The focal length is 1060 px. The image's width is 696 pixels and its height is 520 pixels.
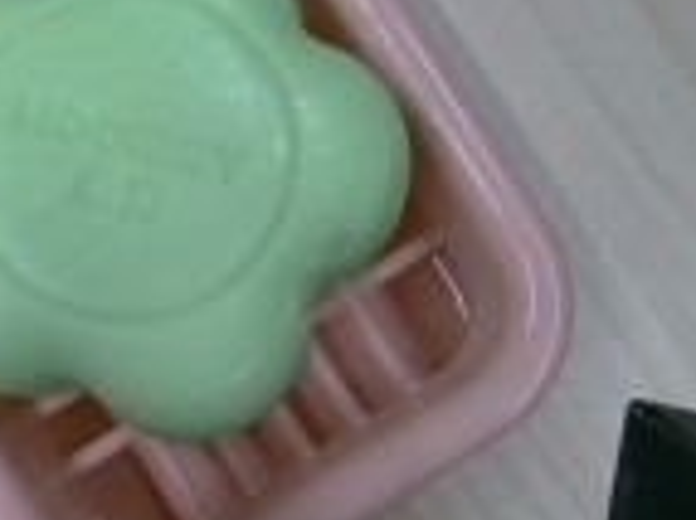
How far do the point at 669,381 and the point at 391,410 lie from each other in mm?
51

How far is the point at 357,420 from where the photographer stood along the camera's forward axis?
6.07 inches

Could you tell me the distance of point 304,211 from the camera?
12.5cm

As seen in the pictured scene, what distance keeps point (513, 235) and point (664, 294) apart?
0.147ft

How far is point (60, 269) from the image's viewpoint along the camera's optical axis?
0.119 m

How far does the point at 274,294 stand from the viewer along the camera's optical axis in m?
0.124

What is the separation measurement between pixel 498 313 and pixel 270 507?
40mm

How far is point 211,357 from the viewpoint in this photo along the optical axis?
121 millimetres

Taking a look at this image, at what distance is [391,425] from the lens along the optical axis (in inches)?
5.74

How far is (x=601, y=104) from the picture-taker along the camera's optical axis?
0.599 ft

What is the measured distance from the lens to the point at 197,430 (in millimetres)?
124

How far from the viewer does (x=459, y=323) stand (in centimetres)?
15.8

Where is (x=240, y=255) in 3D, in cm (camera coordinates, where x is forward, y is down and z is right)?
(12.2, -0.1, -1.3)

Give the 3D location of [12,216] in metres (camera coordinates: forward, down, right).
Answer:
(0.119, -0.005, -0.039)

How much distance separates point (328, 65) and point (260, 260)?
0.081 ft

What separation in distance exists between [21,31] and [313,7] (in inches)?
1.75

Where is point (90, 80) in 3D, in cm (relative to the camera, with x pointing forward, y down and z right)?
(12.2, -2.1, -3.0)

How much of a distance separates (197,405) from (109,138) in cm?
3.3
